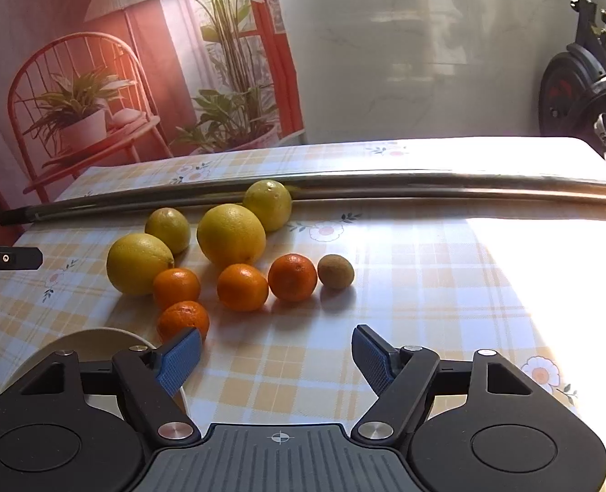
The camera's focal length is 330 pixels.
distance from the surface at 553,385 to the surface at 241,72 is roughly one hundred nine centimetres
From the surface at 313,326 to the surface at 468,350 it is eleven centimetres.
Along the camera's viewing axis, the surface at 519,126 is one hundred twenty centimetres out.
Relative to the camera, the surface at 468,350 sits at a depth of twenty centimetres.
Measured from the camera, the closer of the surface at 343,99 and the surface at 241,72 is the surface at 241,72.
